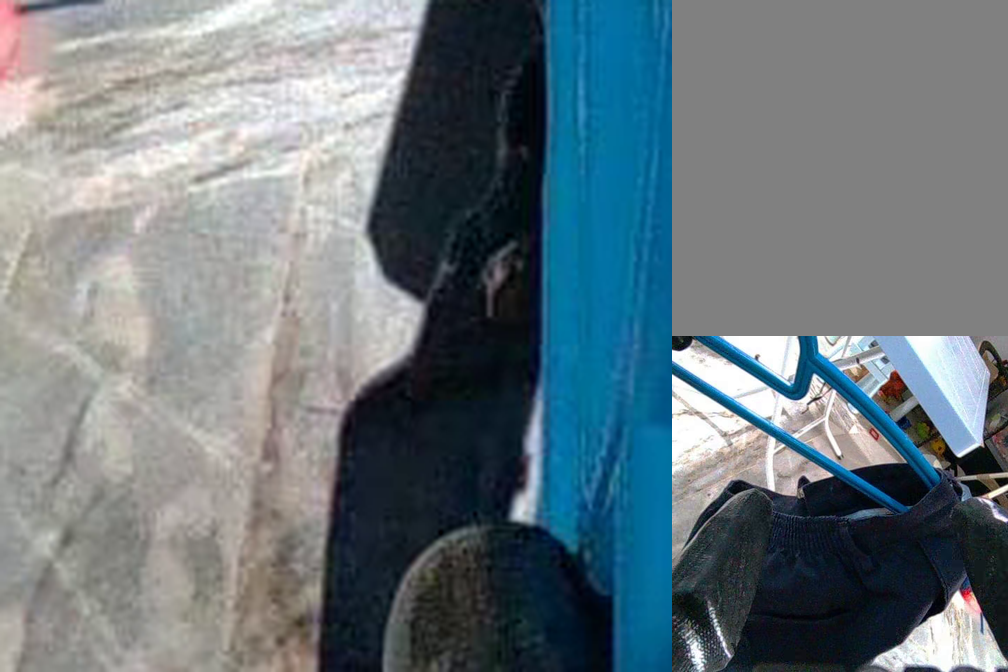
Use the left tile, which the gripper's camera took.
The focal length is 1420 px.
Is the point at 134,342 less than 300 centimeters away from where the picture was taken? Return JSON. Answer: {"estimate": true}
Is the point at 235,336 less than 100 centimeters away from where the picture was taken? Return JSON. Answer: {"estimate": false}
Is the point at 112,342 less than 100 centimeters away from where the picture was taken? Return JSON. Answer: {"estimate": false}
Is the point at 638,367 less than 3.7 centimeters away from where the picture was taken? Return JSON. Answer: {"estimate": false}
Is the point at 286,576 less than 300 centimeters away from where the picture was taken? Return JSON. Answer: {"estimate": true}
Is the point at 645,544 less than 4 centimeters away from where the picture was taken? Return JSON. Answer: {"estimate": false}
